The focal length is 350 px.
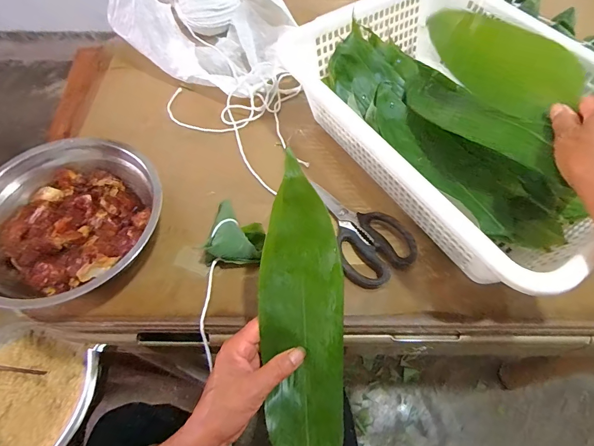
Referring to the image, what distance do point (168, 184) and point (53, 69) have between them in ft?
6.301

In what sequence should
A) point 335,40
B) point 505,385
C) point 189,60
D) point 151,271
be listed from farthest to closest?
point 505,385
point 189,60
point 335,40
point 151,271

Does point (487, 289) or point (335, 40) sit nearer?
point (487, 289)

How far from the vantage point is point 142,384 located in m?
1.067

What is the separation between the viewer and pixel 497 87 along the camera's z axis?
41.4cm

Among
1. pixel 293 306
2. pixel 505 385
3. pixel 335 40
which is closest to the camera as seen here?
pixel 293 306

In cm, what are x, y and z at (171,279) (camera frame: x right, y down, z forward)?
(-15.0, 6.8, 43.9)

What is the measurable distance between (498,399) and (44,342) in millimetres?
1138

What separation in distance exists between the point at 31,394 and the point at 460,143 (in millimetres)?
797

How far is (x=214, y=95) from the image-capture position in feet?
1.881

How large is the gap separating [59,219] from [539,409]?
128.8 cm

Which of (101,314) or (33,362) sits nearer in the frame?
(101,314)

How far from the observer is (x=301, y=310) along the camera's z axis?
34.7cm

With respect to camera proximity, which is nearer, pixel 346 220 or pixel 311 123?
pixel 346 220

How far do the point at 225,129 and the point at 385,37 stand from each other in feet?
0.936

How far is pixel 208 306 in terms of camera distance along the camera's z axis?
16.17 inches

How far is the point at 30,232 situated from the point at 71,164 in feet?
0.324

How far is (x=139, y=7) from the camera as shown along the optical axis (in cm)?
55.0

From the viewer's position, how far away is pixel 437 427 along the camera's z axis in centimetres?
100.7

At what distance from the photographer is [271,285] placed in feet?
1.129

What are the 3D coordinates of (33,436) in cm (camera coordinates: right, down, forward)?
(-43.5, 35.4, 61.4)

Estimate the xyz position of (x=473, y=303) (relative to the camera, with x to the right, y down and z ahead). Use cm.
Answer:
(20.5, 9.4, 40.0)

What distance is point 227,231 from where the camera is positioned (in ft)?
1.362
